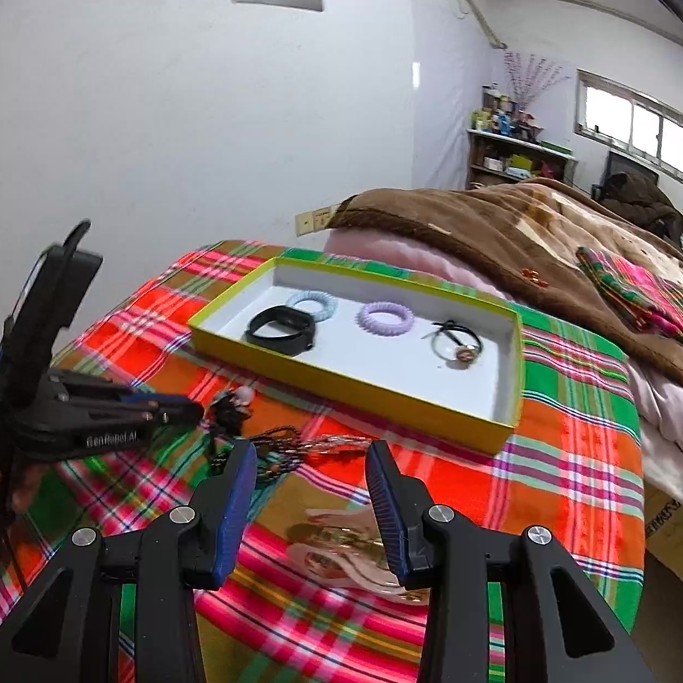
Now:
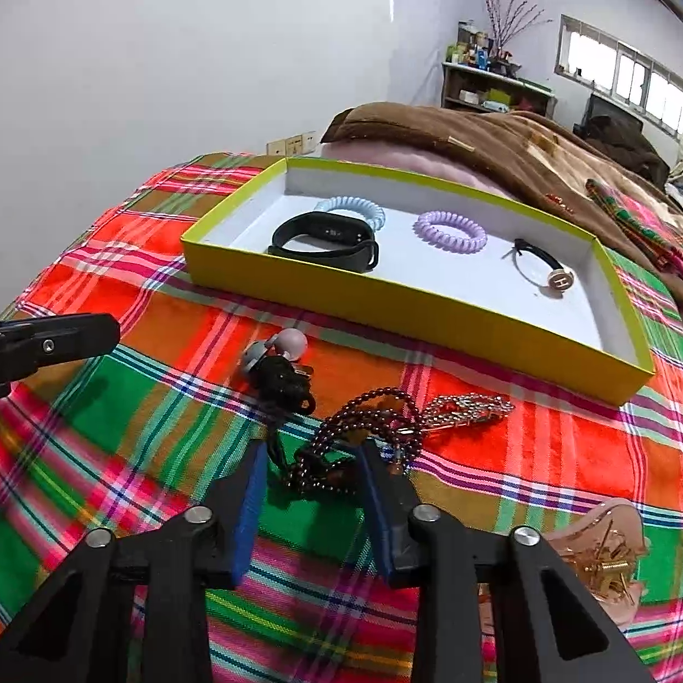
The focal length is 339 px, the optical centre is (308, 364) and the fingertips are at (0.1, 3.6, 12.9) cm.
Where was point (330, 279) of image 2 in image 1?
[272, 360]
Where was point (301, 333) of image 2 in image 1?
[252, 389]
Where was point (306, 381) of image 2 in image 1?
[245, 417]
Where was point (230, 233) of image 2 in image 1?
[223, 319]
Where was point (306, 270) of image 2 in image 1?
[259, 353]
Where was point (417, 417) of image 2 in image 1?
[299, 442]
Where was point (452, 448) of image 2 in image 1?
[327, 466]
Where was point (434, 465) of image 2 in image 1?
[308, 474]
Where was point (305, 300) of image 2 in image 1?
[259, 369]
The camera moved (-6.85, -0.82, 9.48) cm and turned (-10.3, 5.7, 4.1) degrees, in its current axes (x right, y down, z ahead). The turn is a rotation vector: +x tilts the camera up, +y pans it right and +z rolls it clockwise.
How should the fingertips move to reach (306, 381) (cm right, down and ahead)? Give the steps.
In image 1: (245, 417)
Lens distortion: small
Without the rotation = (245, 417) rotated by (10.3, -5.7, -4.1) degrees = (212, 362)
Parallax in x = 212 − 306 = -94 px
Pixels from centre = 212 − 308 = -96 px
Depth = (focal length × move right − pixels from centre × move ahead) / parallax = (339 × (-6.85) − (-96) × 9.48) / (-94) = (-2322.15 − (-910.08)) / (-94) = -1412.07 / (-94) = 15.0 cm
Right of the camera = (x − centre x) × depth / focal length = (306 − 308) × 15.0 / 339 = -0.1 cm
Down from the camera = (y − centre y) × depth / focal length = (381 − 364) × 15.0 / 339 = 0.8 cm
Offset = (right, down, depth) − fingertips = (-0.1, 0.8, 15.0) − (0.1, 3.6, 12.9) = (-0.2, -2.8, 2.1) cm
If I closed now, would that point be between the fingertips? no
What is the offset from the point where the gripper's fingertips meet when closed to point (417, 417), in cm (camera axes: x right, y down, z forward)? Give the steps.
In image 1: (299, 442)
Lens distortion: small
Without the rotation = (299, 442) rotated by (10.3, -5.7, -4.1) degrees = (269, 382)
Parallax in x = 269 − 417 = -148 px
Pixels from centre = 269 − 308 = -39 px
Depth = (focal length × move right − pixels from centre × move ahead) / parallax = (339 × (-6.85) − (-39) × 9.48) / (-148) = (-2322.15 − (-369.72)) / (-148) = -1952.43 / (-148) = 13.2 cm
Right of the camera ≈ 4.4 cm
Down from the camera ≈ 2.2 cm
Offset = (right, down, depth) − fingertips = (4.4, 2.2, 13.2) − (0.1, 3.6, 12.9) = (4.3, -1.4, 0.3) cm
If I closed now, would that point be between the fingertips? maybe
